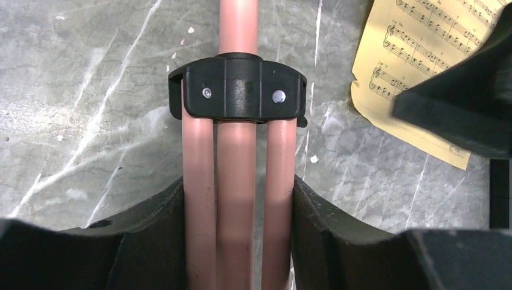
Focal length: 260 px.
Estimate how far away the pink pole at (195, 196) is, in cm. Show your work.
Physical size ~ 1.3 cm
Opposite edges: (184, 197), (214, 196)
Apparent size = sqrt((214 - 184)**2 + (197 - 196)**2) = 30 px
Distance from the camera = focal length * physical size / apparent size = 260 * 1.3 / 30 = 11.3 cm
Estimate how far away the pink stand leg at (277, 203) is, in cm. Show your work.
Physical size ~ 1.2 cm
Opposite edges: (265, 203), (291, 205)
Apparent size = sqrt((291 - 265)**2 + (205 - 203)**2) = 26 px
Distance from the camera = focal length * physical size / apparent size = 260 * 1.2 / 26 = 12.0 cm
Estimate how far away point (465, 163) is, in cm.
31.8
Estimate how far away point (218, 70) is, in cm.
10.4
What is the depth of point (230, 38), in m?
0.12
